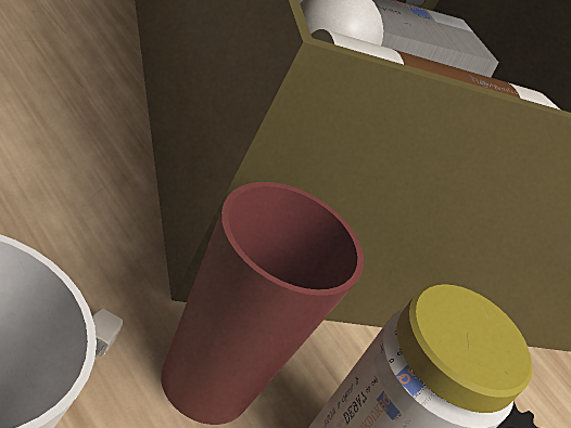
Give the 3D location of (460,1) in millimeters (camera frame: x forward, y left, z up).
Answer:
(808, -162, 196)

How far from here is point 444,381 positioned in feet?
1.129

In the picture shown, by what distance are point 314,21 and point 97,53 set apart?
0.558ft

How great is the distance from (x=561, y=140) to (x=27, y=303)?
269mm

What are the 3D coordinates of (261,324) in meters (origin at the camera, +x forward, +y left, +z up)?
(0.369, 0.010, -0.046)

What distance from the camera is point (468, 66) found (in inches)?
24.55

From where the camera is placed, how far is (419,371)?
350 millimetres

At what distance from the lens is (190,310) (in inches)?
15.60

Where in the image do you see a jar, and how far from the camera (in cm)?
[411,410], 35.5 cm

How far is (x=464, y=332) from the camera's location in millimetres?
363

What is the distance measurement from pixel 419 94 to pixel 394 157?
0.038 metres

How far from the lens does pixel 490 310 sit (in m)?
0.381

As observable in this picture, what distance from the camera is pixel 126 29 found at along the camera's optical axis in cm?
64.6

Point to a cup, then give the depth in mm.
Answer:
(253, 306), 363 mm

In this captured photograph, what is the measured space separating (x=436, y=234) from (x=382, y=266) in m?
0.035

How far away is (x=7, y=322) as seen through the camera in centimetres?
33.7
